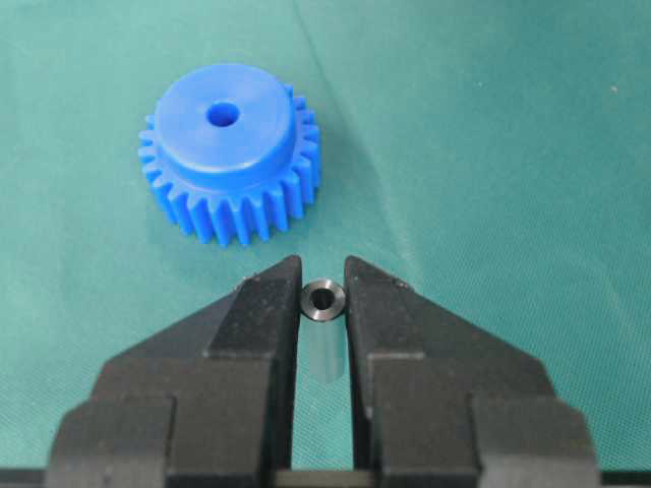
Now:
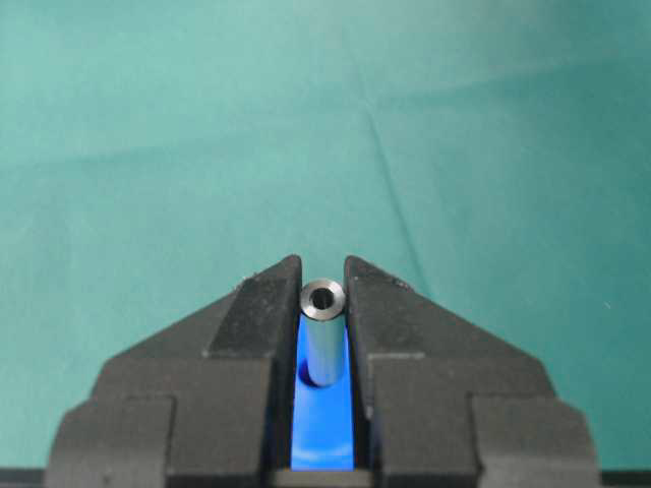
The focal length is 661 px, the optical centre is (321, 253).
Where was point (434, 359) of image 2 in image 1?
on the gripper
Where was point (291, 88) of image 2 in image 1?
out of view
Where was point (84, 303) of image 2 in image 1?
[29, 111]
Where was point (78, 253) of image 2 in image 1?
[21, 74]
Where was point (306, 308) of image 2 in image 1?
moved
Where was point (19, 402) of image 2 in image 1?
out of view
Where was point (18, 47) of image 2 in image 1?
out of view
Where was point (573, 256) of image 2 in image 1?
[452, 50]
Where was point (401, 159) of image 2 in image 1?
out of view
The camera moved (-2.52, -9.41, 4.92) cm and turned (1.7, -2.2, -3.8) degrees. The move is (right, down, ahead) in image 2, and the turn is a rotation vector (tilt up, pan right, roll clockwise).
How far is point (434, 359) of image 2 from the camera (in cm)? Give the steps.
In image 1: it moves with the camera, so can't triangulate
Depth ≈ 9.6 cm
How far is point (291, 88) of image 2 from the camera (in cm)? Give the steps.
In image 1: out of view, so can't triangulate
Depth ≈ 36.0 cm
